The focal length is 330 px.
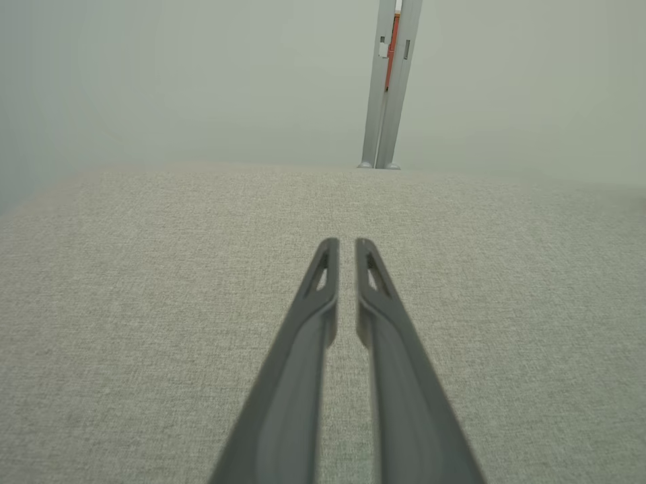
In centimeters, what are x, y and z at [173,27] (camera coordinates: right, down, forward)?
(-28.0, -40.1, 59.6)

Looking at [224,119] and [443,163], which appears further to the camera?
[443,163]

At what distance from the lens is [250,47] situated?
622 millimetres

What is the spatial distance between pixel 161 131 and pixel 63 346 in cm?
62.0

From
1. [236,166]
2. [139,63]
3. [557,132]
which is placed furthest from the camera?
[557,132]

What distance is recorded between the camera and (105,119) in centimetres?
69.0

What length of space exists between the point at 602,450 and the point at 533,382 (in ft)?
0.147

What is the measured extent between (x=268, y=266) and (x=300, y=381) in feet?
0.678

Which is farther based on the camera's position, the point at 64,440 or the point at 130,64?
the point at 130,64

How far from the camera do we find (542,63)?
65.0 centimetres

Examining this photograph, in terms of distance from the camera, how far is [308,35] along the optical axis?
0.614 m

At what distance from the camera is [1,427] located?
169 millimetres

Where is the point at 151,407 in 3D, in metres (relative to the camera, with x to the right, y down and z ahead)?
(-0.092, 0.089, 0.179)

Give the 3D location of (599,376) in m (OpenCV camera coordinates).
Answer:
(0.174, 0.085, 0.196)

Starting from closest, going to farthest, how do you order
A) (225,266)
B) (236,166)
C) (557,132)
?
(225,266) < (236,166) < (557,132)

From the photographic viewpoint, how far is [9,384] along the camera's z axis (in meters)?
0.187

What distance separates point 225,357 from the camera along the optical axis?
0.202 metres

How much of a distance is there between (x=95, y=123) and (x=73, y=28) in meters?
0.179

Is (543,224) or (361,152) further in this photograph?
(361,152)

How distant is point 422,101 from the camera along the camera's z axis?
2.273 ft

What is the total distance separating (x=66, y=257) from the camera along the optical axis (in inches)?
10.66

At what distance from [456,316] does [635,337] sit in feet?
0.428

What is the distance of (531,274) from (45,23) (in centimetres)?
86.9
